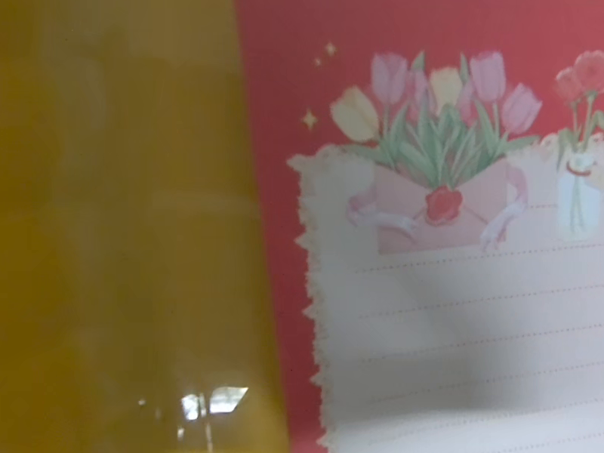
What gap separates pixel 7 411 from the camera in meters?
0.09

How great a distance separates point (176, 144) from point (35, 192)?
0.02m

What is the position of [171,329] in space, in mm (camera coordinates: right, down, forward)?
(-23, 19, 107)

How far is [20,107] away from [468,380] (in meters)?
0.09

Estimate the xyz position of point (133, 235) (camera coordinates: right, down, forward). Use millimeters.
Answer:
(-28, 2, 103)

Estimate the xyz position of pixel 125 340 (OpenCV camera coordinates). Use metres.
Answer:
(-0.031, 0.020, 0.106)

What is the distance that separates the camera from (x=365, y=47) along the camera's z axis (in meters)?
0.09

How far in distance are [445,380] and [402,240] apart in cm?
3.1

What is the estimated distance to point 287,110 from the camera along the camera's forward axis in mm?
95

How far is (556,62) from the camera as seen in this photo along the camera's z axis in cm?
9.2

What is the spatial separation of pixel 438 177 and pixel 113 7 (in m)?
0.06

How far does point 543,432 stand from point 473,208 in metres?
0.06

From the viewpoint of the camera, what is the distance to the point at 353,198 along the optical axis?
3.84 inches

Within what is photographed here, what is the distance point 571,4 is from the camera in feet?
0.29

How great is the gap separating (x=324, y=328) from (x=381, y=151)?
3.4 centimetres

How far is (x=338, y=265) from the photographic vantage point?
100mm

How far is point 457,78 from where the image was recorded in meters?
0.09

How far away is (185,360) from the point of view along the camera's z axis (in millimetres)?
109
